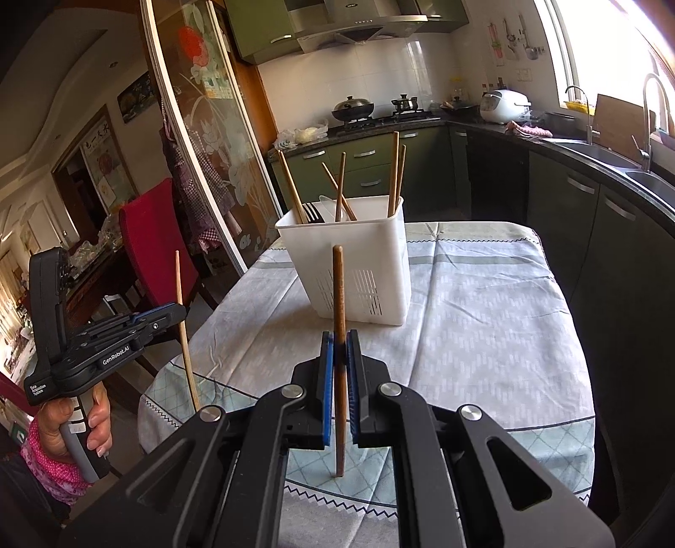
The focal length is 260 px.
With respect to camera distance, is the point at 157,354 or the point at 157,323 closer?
the point at 157,323

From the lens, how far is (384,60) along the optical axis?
1.56 metres

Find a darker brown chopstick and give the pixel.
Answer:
[338,304]

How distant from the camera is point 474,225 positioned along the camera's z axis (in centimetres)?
46.7

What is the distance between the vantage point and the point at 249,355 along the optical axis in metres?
0.36

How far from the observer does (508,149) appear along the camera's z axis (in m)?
0.87

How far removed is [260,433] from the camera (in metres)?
0.06

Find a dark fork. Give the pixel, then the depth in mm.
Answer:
(311, 213), 326 mm

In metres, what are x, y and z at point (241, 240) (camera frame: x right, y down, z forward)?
(-0.435, -0.177, 1.149)

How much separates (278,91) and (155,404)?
90.14 inches

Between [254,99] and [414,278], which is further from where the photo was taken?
[254,99]

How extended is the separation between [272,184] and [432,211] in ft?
3.92

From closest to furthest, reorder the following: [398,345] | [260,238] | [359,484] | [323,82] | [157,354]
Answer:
[359,484] → [398,345] → [260,238] → [157,354] → [323,82]

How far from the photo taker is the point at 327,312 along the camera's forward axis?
14.47 inches

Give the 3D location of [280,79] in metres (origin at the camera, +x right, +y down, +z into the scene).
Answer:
(-0.461, -1.665, 1.670)

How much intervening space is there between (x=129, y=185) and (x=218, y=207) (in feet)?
7.55

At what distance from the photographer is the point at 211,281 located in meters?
2.10

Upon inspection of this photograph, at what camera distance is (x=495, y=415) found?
0.649ft

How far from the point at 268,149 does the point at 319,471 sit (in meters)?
1.96
